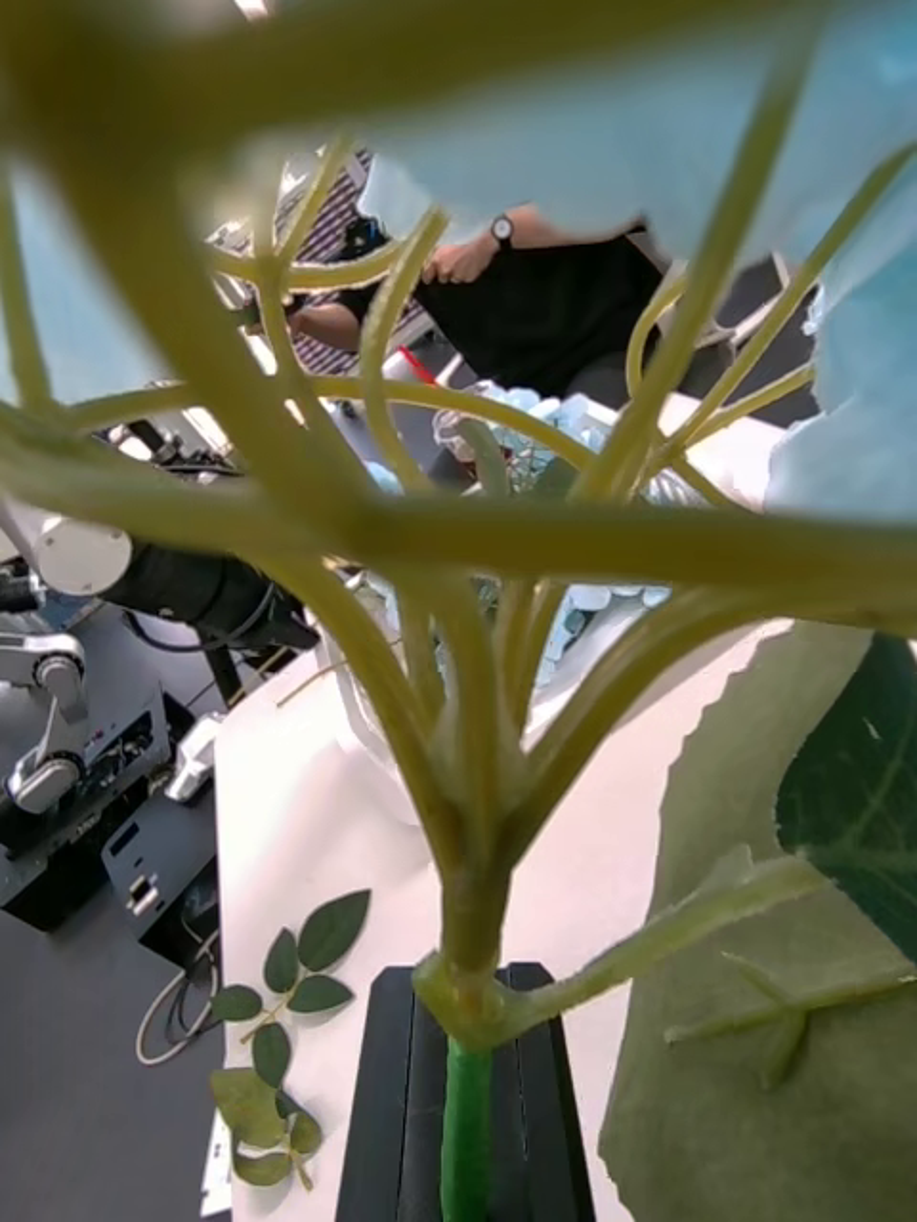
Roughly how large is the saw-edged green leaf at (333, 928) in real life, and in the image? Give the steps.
Actual span ≈ 7.6 cm
Edge pixels: (301, 960), (370, 892)
Apparent span = √((370 - 301)² + (960 - 892)²) = 97 px
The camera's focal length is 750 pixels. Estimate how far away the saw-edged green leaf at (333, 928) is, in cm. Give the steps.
Depth = focal length × actual span / apparent span = 750 × 7.6 / 97 = 58.8 cm
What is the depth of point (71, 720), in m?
2.320
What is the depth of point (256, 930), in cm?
67.3
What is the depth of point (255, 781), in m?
0.844
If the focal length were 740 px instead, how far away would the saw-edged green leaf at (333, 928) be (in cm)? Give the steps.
Depth = focal length × actual span / apparent span = 740 × 7.6 / 97 = 58.0 cm
